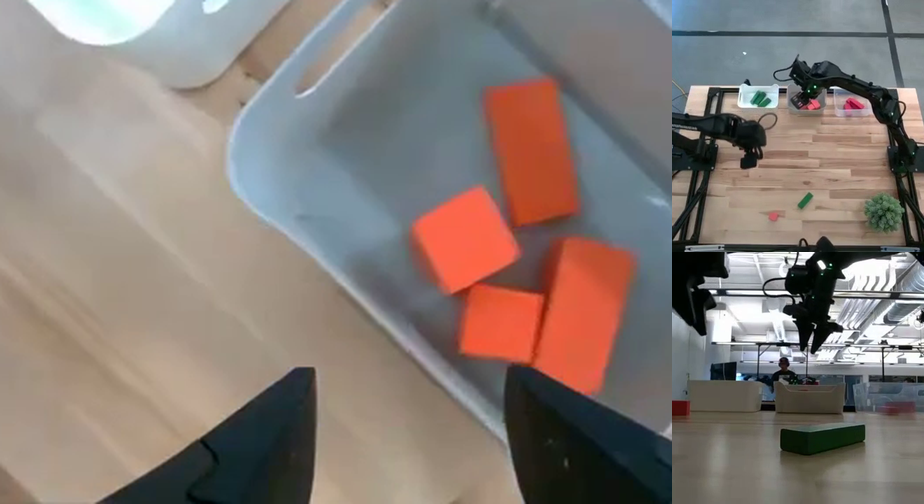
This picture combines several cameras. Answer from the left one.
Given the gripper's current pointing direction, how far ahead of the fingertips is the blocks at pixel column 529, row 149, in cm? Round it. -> 16
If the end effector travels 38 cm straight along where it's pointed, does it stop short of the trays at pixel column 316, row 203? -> No.
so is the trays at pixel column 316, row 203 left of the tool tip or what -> Yes.
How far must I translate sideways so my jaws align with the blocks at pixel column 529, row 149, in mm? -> 62 to the right
